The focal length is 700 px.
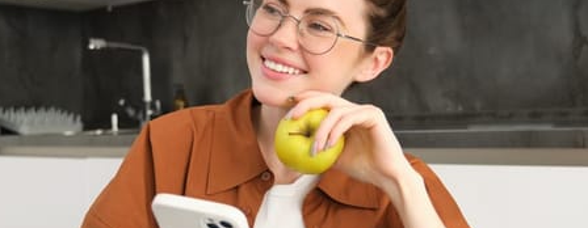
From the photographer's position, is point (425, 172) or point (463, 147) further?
point (463, 147)

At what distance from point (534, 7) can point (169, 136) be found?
1.38 meters

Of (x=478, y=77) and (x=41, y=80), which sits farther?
(x=41, y=80)

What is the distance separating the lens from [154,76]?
3.00 metres

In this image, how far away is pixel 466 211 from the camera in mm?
1614

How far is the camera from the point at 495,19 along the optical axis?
214cm

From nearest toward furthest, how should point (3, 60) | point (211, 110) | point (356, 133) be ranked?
point (356, 133) → point (211, 110) → point (3, 60)

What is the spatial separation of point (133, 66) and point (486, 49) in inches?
62.6

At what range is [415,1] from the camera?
7.58 ft

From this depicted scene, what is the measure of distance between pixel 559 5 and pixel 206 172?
138cm

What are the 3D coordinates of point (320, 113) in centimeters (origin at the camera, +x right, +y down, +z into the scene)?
(3, 0, 91)

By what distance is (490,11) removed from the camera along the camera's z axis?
7.06 feet

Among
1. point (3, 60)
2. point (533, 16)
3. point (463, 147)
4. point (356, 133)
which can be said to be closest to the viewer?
point (356, 133)

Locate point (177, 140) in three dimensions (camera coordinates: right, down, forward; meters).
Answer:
(-0.19, 0.04, 1.11)

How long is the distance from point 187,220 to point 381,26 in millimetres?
506

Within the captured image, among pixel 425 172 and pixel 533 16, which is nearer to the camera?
pixel 425 172

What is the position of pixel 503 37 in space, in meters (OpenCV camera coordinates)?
(0.64, -0.24, 2.13)

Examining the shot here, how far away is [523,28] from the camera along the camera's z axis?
2.10m

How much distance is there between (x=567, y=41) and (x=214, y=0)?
1369 mm

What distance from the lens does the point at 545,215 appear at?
1496 millimetres

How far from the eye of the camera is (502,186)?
5.09ft

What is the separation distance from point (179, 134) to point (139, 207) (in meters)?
0.13

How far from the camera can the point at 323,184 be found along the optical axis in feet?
3.41
